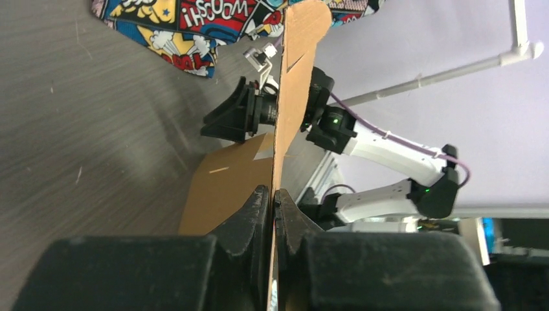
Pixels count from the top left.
How far is the spot at <15, 107> from where the picture was taken? Round it.
Answer: 35 cm
So which is further, the spot at <182, 148> or the spot at <322, 223>?
Answer: The spot at <322, 223>
From where the camera is, is the spot at <197, 142> the more distant one compared to the spot at <311, 144>?
Answer: No
distance from the spot at <148, 41> to the spot at <15, 107>? Round it.
Answer: 24 cm
So how far is the spot at <311, 144> from the spot at <322, 223>? Round it.
Answer: 30 cm
Could you check if the spot at <148, 41> is closer to the camera than 80 cm?
Answer: Yes
